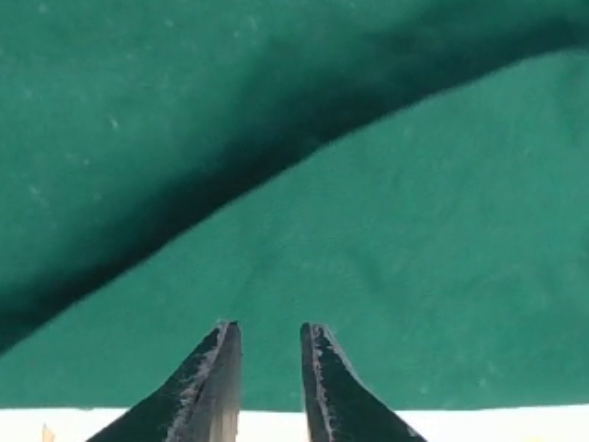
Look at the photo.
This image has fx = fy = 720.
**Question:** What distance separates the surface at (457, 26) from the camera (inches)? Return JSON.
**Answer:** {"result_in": 9.7}

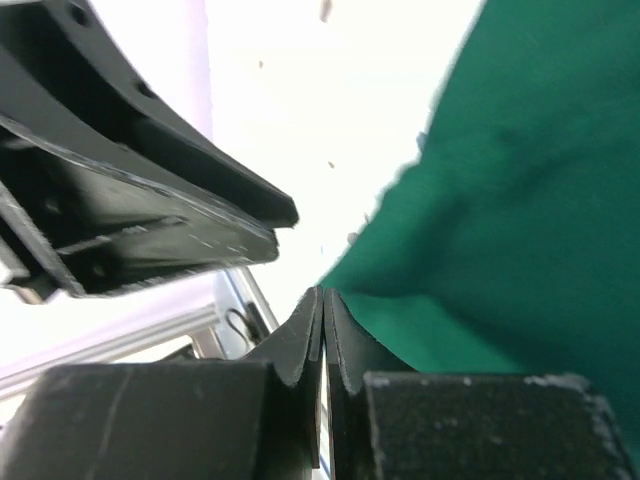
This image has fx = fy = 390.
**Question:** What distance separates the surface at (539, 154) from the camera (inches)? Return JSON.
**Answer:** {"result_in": 4.4}

